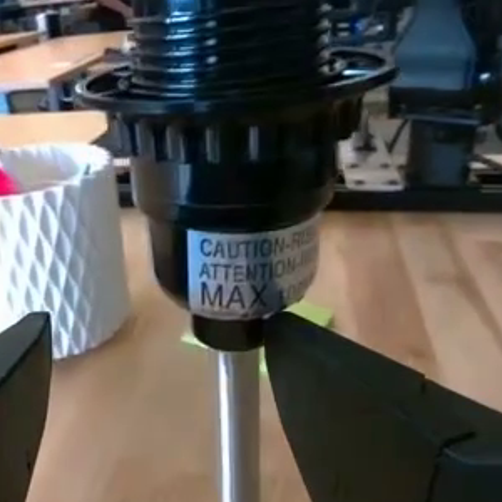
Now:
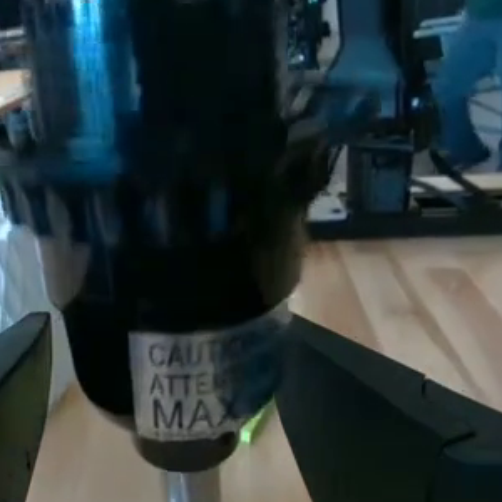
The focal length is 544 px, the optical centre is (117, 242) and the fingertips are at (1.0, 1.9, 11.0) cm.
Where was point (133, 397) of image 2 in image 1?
[188, 281]
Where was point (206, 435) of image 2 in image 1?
[240, 316]
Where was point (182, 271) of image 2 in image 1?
[223, 185]
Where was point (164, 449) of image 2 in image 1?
[209, 325]
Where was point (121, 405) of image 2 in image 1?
[179, 288]
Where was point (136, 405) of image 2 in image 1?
[189, 288]
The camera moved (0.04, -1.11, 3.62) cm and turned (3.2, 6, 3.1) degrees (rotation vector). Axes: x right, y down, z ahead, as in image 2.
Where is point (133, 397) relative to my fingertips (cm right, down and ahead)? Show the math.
Same point in image 1: (188, 281)
Lens distortion: small
With the camera's turn undone = (188, 281) rotated by (-3.2, -6, -3.1) degrees = (134, 309)
Parallax in y = 309 − 397 = -88 px
Pixels from centre = 309 − 242 = 67 px
Depth = (focal length × move down − pixels from centre × move ahead) / parallax = (544 × (-1.11) − 67 × 3.62) / (-88) = (-603.84 − 242.54) / (-88) = -846.38 / (-88) = 9.6 cm
Right of the camera = (x − centre x) × depth / focal length = (133 − 117) × 9.6 / 544 = 0.3 cm
Down from the camera = (y − centre y) × depth / focal length = (397 − 242) × 9.6 / 544 = 2.7 cm
Offset = (right, down, depth) − fingertips = (0.3, 2.7, 9.6) − (1.0, 1.9, 11.0) = (-0.7, 0.8, -1.4) cm
Is that point where the fingertips would close? yes
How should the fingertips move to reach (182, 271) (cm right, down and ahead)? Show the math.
Same point in image 1: (223, 185)
Lens distortion: small
With the camera's turn undone = (223, 185) rotated by (-3.2, -6, -3.1) degrees = (162, 212)
Parallax in y = 212 − 271 = -59 px
Pixels from centre = 212 − 242 = -30 px
Depth = (focal length × move down − pixels from centre × move ahead) / parallax = (544 × (-1.11) − (-30) × 3.62) / (-59) = (-603.84 − (-108.6)) / (-59) = -495.24 / (-59) = 8.4 cm
Right of the camera = (x − centre x) × depth / focal length = (182 − 117) × 8.4 / 544 = 1.0 cm
Down from the camera = (y − centre y) × depth / focal length = (271 − 242) × 8.4 / 544 = 0.4 cm
Offset = (right, down, depth) − fingertips = (1.0, 0.4, 8.4) − (1.0, 1.9, 11.0) = (0.0, -1.5, -2.6) cm
Is that point where the fingertips would close? no
